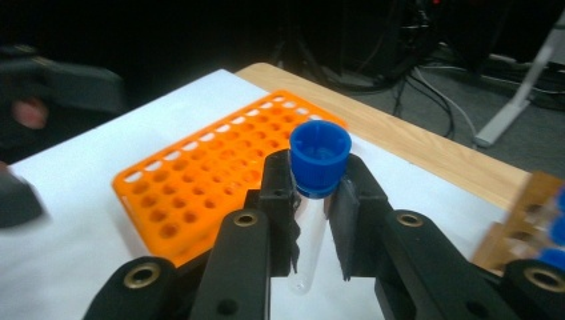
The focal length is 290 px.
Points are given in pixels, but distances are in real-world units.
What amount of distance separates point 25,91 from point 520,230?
0.32 m

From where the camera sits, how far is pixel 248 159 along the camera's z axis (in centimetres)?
30.7

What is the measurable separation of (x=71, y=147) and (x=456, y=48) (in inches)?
71.96

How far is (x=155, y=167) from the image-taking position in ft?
1.09

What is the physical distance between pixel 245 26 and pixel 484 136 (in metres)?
1.20

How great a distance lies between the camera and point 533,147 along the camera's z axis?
48.04 inches

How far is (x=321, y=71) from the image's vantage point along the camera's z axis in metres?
1.53

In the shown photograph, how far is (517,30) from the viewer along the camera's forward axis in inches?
63.98

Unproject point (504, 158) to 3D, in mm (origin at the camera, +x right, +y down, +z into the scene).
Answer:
(922, -6, 1191)

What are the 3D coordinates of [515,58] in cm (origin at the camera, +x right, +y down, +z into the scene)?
(138.7, -60.4, 171.0)

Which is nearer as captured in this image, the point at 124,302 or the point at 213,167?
the point at 124,302

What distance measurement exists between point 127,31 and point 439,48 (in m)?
1.87

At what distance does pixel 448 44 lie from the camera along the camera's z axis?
168.7 cm

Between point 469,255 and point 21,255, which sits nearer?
point 469,255

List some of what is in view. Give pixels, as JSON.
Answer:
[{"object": "blue cap", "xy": [320, 159]}]

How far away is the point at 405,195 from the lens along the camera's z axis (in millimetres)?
316

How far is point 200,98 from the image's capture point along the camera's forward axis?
49.9 centimetres

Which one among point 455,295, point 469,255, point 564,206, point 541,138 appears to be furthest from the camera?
point 541,138
